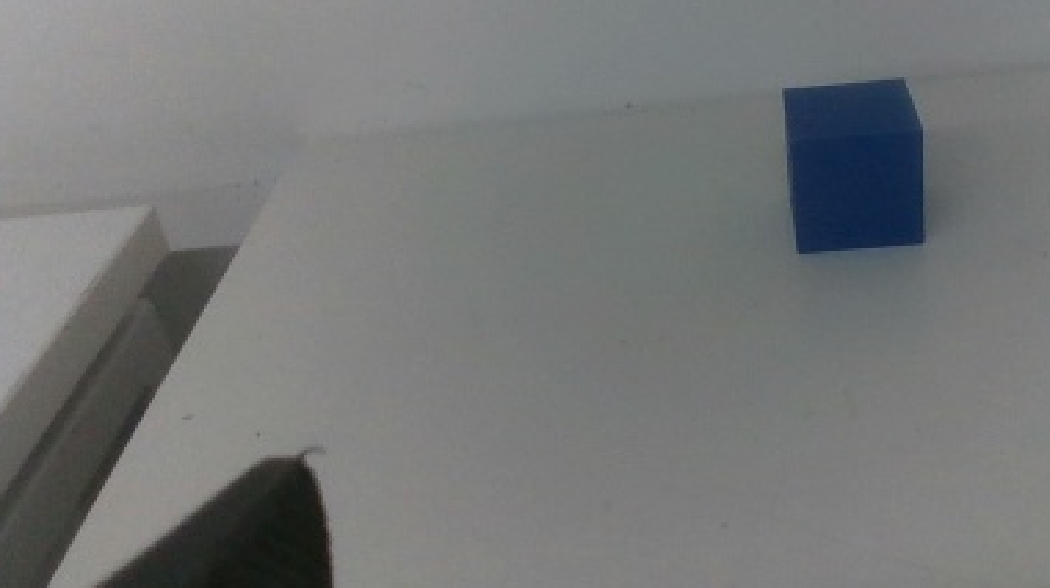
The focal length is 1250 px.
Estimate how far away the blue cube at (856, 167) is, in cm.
51.4
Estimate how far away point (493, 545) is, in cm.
39.2
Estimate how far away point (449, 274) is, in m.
0.54
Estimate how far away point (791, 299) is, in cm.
48.9
